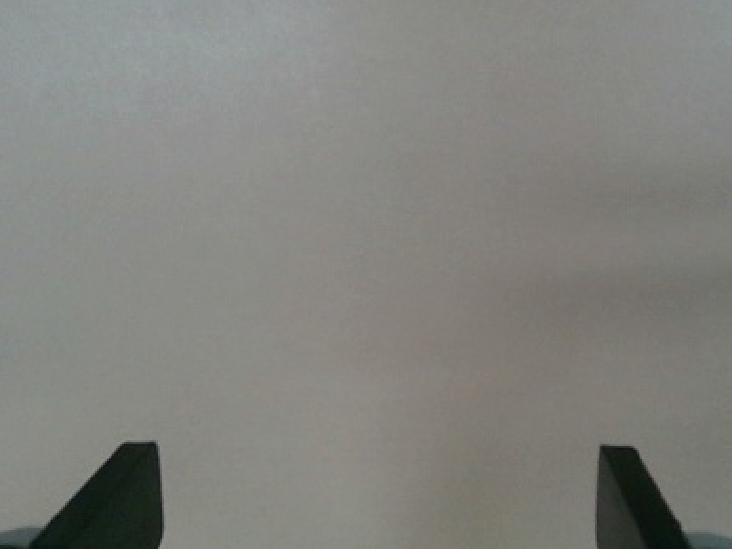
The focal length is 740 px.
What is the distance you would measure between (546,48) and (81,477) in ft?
1.819

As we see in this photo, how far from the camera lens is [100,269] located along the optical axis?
25.69 inches

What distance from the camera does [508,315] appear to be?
2.074ft

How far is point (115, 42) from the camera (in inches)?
23.83

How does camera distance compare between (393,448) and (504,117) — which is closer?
(504,117)

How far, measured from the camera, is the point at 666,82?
0.575 meters

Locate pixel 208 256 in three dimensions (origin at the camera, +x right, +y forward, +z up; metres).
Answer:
(-0.132, 0.642, 0.017)

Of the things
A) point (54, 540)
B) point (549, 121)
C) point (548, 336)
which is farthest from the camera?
point (548, 336)

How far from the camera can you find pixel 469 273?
626mm

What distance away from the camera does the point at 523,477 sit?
666mm

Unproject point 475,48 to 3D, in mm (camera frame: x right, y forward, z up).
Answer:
(89, 582, 183)

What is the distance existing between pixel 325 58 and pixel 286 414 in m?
0.310

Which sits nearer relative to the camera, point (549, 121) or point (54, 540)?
point (54, 540)

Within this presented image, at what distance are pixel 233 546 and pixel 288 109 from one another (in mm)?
398

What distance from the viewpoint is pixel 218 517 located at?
2.294 feet

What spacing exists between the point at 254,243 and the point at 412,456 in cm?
23.4

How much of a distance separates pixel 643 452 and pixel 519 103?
0.327m

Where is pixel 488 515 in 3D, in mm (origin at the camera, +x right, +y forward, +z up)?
(112, 678, -216)

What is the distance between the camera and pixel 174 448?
2.253 ft

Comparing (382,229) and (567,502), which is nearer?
(382,229)

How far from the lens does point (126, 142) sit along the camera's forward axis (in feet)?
2.048

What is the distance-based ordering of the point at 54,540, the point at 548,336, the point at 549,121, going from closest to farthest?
the point at 54,540
the point at 549,121
the point at 548,336

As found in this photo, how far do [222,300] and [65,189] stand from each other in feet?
0.526
